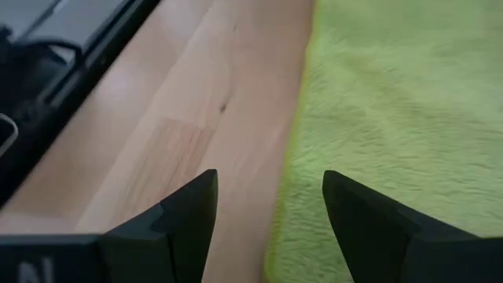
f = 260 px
In its own frame, the gripper should go toward the lime green towel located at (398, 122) by 6.1 cm to the right and 2.2 cm up.
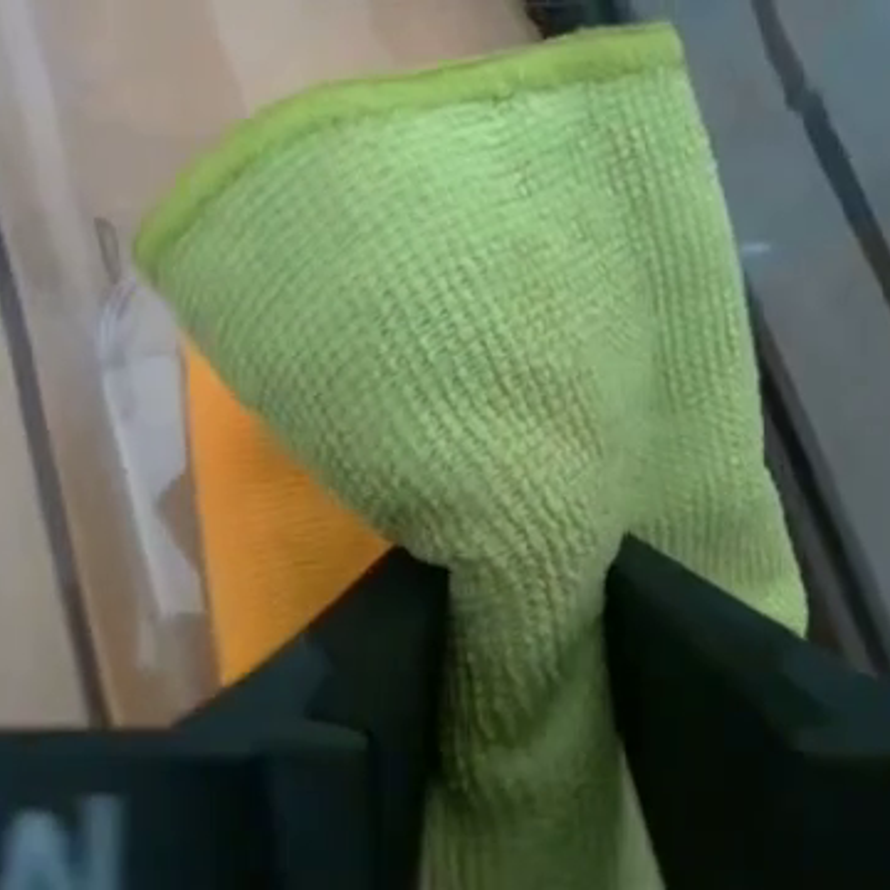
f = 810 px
In its own frame, the gripper should go toward the lime green towel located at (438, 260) by 1.1 cm to the left and 4.4 cm up.
